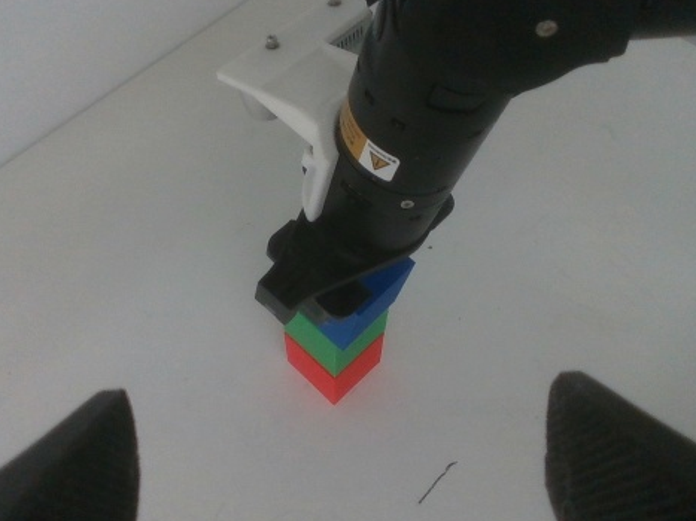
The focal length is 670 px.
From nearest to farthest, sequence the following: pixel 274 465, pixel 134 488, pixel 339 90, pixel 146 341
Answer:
pixel 134 488, pixel 339 90, pixel 274 465, pixel 146 341

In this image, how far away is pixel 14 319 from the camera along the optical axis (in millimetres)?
541

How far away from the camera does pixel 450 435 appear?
1.592 feet

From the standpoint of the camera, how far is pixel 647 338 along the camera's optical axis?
52.4 centimetres

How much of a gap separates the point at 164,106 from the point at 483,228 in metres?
0.333

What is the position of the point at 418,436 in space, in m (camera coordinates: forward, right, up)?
(0.485, 0.050, -0.127)

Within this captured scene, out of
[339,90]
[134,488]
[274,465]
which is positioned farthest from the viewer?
[274,465]

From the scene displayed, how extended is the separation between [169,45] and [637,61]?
0.475 m

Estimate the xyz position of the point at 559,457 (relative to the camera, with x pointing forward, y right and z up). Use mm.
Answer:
(113, 35, -33)

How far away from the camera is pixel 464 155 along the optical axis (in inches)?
9.97

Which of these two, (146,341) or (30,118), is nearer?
(146,341)

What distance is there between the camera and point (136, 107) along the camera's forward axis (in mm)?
664

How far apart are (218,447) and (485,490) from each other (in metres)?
0.189

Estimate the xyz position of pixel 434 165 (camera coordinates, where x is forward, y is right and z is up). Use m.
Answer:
(0.251, 0.032, 0.035)

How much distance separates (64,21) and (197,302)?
10.70 inches

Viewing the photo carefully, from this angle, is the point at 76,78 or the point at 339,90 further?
the point at 76,78

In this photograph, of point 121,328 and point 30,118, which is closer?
point 121,328

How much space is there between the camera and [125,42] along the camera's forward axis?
2.113 ft

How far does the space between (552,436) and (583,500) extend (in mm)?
14

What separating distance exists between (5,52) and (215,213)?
0.214 meters

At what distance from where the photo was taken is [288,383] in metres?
0.507

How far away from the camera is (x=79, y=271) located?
56.4cm

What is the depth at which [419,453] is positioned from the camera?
1.570ft
